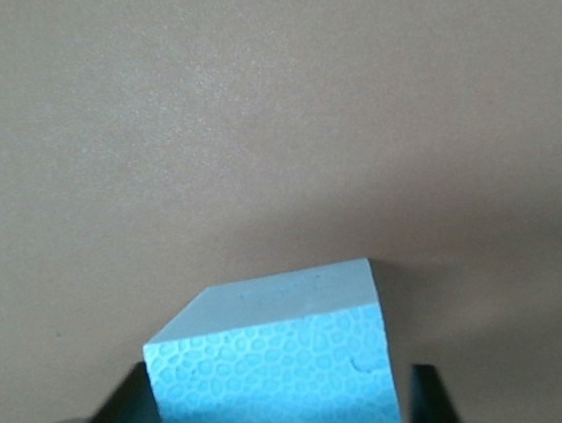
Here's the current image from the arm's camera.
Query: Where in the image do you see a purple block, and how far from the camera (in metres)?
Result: I don't see a purple block.
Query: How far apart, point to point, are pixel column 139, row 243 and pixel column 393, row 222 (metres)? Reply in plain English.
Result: Looks like 0.091 m.
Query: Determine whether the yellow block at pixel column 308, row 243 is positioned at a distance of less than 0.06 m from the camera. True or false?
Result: I don't see a yellow block.
